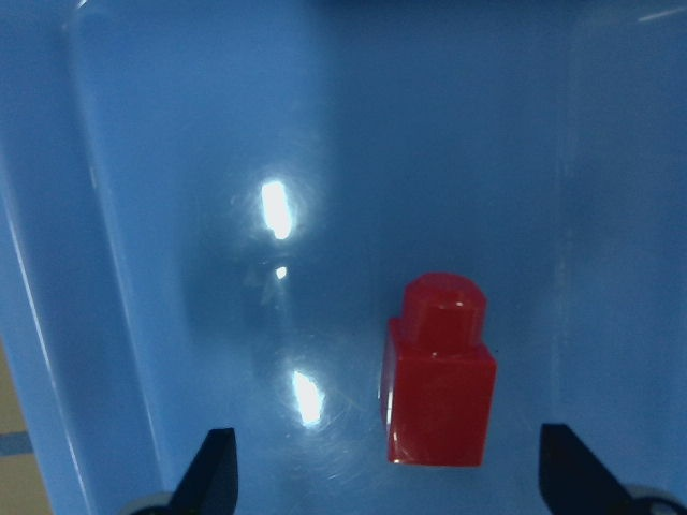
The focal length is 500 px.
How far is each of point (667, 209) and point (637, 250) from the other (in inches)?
0.72

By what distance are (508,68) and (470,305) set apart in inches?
3.26

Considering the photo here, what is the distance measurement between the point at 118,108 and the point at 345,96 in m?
0.078

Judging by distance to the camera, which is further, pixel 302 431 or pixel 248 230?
pixel 302 431

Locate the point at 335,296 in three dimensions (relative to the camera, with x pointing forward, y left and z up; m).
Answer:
(0.200, 0.007, -0.016)

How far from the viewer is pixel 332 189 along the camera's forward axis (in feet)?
0.609

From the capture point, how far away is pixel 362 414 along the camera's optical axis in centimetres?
21.6

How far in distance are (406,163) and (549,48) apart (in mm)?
61

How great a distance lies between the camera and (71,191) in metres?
0.169

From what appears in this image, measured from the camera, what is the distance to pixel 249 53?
168 mm

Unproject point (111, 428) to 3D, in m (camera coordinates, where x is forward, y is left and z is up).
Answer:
(0.187, 0.090, -0.064)

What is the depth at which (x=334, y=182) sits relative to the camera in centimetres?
18.5

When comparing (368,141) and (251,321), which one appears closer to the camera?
(368,141)

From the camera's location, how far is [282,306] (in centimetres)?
20.0

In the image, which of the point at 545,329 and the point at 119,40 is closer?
the point at 119,40

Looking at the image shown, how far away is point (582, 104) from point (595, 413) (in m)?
0.130

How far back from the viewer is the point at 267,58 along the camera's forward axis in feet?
0.554

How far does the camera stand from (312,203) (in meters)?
0.187

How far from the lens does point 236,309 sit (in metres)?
0.199

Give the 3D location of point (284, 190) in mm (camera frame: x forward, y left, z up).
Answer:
(184, 25, 24)

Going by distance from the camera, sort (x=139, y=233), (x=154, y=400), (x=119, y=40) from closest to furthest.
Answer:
(x=119, y=40), (x=139, y=233), (x=154, y=400)

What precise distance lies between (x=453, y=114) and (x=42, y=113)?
0.136 meters

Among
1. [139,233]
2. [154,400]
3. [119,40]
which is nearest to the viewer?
[119,40]
